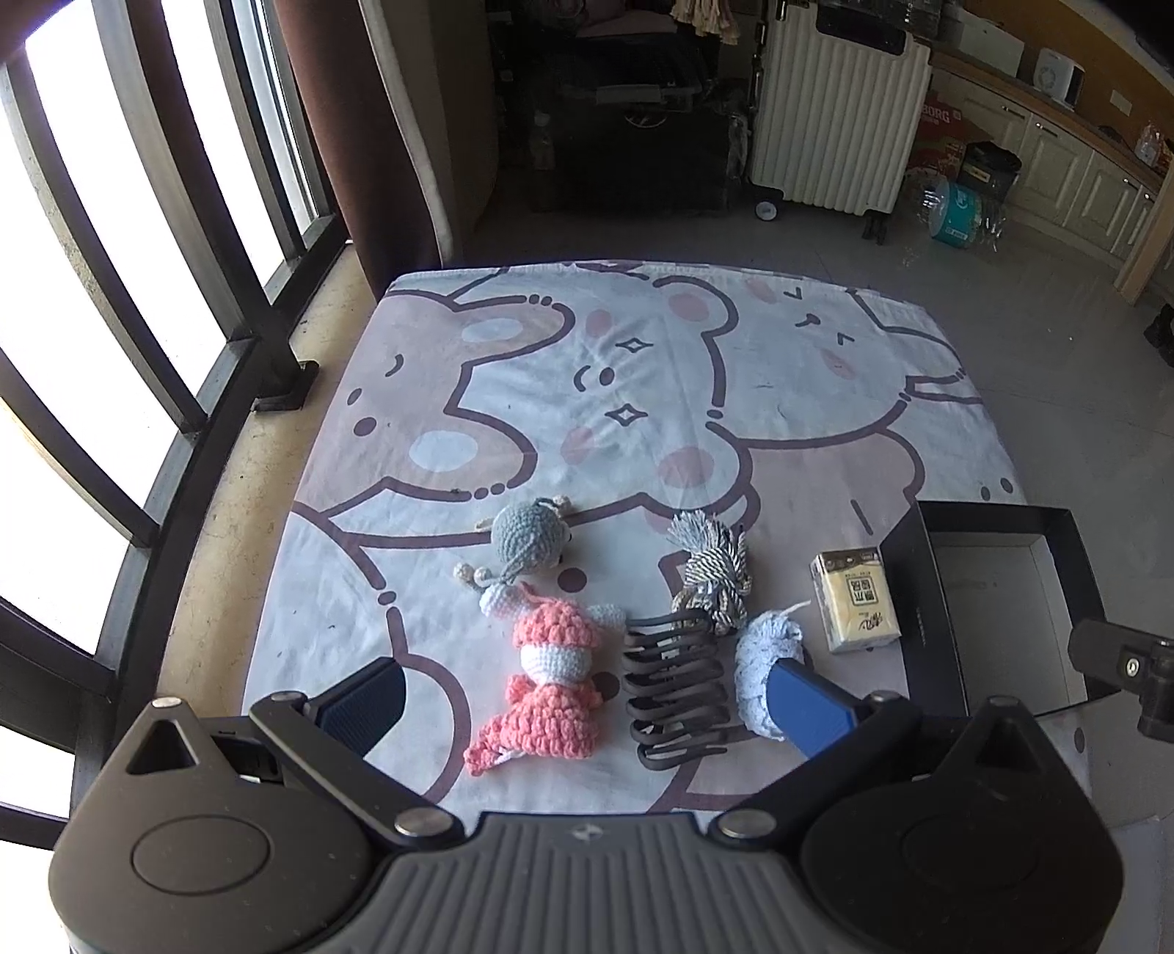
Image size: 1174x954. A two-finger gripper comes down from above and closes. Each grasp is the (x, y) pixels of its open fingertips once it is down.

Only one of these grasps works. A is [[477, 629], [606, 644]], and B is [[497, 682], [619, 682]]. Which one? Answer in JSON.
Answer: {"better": "A", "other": "blocked"}

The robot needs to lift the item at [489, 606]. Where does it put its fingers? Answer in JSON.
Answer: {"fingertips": [[476, 631], [607, 641]]}

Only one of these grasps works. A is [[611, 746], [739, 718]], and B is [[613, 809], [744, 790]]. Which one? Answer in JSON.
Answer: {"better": "A", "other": "misses"}

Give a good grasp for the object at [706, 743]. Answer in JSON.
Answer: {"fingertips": [[608, 707], [734, 692]]}

